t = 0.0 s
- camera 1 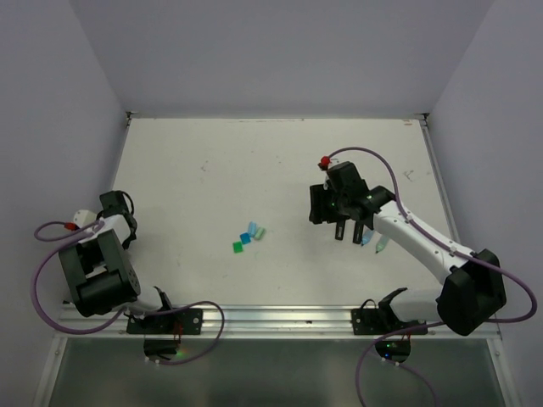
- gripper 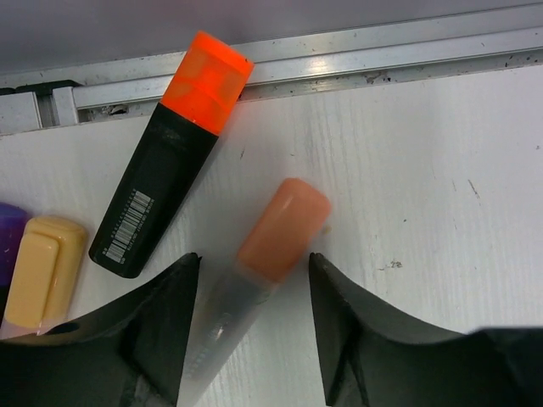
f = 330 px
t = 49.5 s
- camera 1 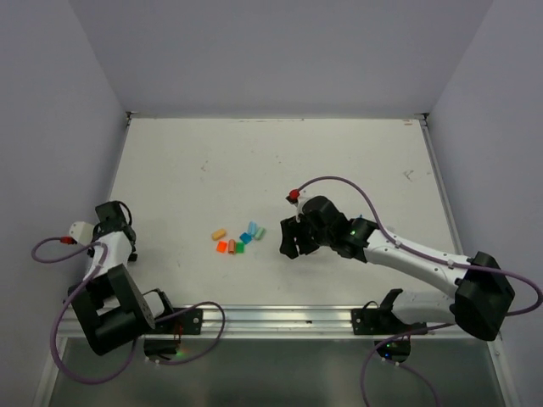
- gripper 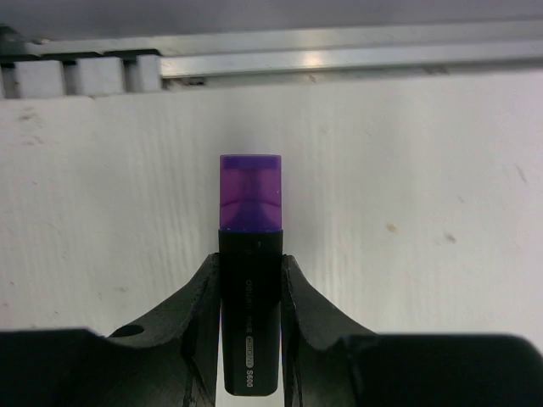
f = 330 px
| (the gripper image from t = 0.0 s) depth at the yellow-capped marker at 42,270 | 13.4 cm |
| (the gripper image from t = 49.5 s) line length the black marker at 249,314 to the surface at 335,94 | 10.6 cm |
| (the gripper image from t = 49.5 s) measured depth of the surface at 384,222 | 16.5 cm |
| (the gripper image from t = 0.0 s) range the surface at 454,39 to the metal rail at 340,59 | 5.6 cm |
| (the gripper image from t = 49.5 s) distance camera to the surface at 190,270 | 16.2 cm |
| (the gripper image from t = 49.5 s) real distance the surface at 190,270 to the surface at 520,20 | 20.7 cm |
